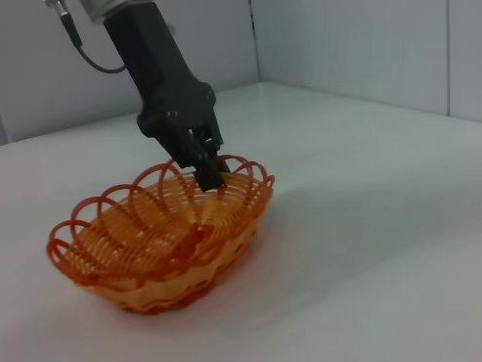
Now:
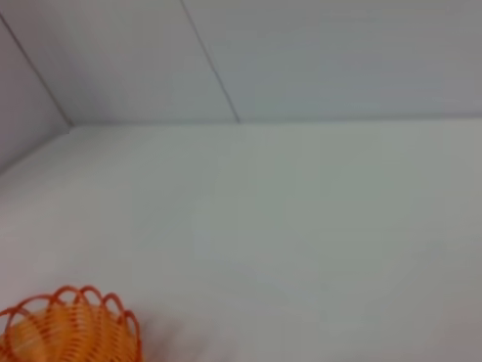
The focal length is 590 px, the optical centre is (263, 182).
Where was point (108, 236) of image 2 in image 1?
[295, 168]
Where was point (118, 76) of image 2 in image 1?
[336, 42]
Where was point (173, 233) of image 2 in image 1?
[367, 183]
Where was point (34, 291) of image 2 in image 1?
hidden
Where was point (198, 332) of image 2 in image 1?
[395, 265]
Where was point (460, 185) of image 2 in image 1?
out of view
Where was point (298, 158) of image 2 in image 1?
out of view
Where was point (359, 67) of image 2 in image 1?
out of view
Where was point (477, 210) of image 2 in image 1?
out of view
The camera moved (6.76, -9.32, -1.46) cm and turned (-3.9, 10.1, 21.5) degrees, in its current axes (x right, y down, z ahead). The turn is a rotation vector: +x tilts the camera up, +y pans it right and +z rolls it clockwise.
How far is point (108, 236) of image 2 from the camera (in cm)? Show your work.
Match in image 1: (295, 168)
Lens distortion: small
Without the rotation = (295, 168) rotated by (3.9, -10.1, -21.5) degrees = (178, 137)
Disparity in y = 137 − 236 = -99 px
Pixels from centre = 137 − 182 = -45 px
Depth = (focal length × move down − pixels from centre × move ahead) ÷ disparity = (590 × (-9.32) − (-45) × (-1.46)) ÷ (-99) = (-5498.8 − 65.7) ÷ (-99) = -5564.5 ÷ (-99) = 56.2 cm
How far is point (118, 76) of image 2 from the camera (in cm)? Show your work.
Match in image 1: (336, 42)
Lens distortion: small
Without the rotation = (336, 42) rotated by (3.9, -10.1, -21.5) degrees = (169, 1)
Disparity in y = 1 − 76 = -75 px
Pixels from centre = 1 − 182 = -181 px
Depth = (focal length × move down − pixels from centre × move ahead) ÷ disparity = (590 × (-9.32) − (-181) × (-1.46)) ÷ (-75) = (-5498.8 − 264.26) ÷ (-75) = -5763.06 ÷ (-75) = 76.8 cm
